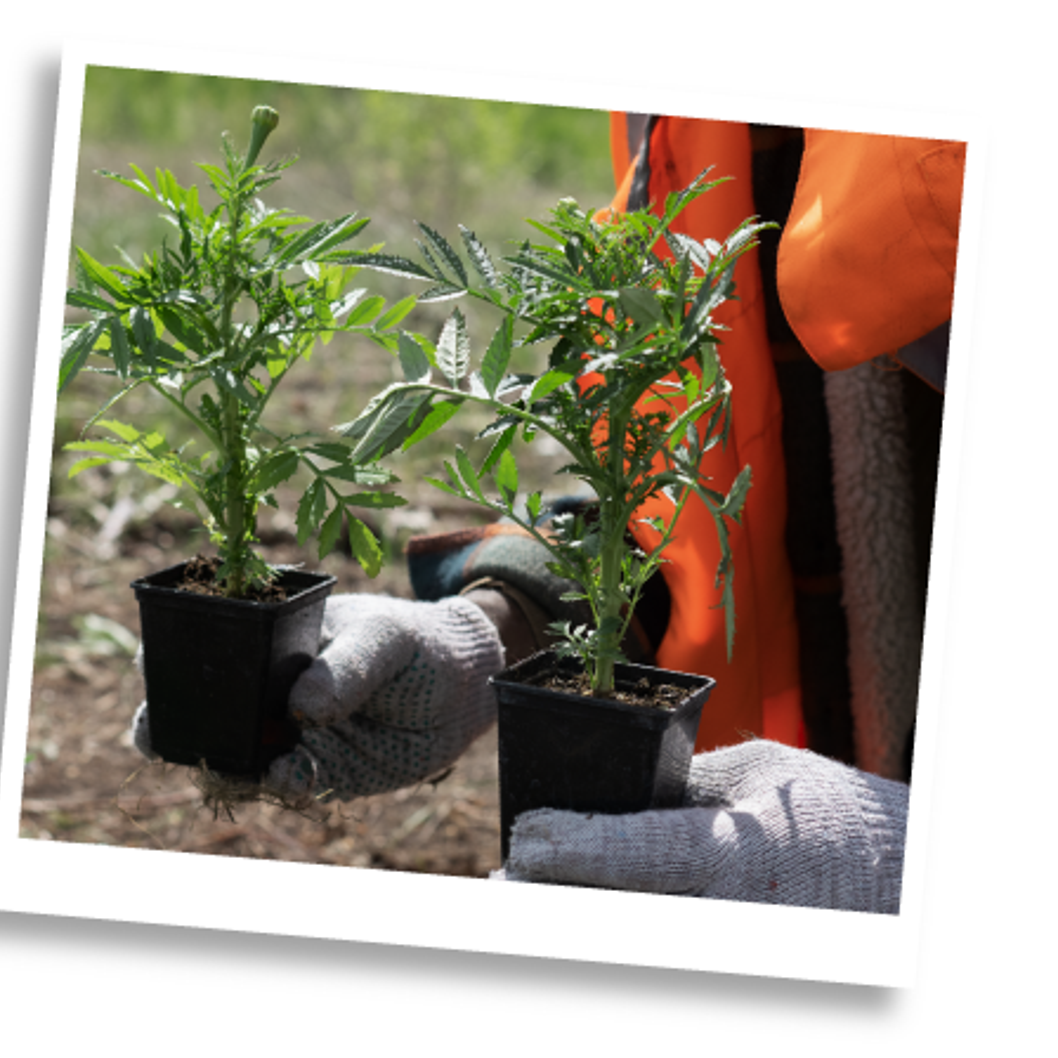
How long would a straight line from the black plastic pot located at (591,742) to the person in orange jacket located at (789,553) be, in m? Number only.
0.273
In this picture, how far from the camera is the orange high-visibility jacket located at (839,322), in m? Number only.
0.838
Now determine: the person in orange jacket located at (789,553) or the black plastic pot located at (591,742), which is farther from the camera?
person in orange jacket
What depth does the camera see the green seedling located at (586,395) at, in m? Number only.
0.775
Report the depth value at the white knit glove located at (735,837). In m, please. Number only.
0.827
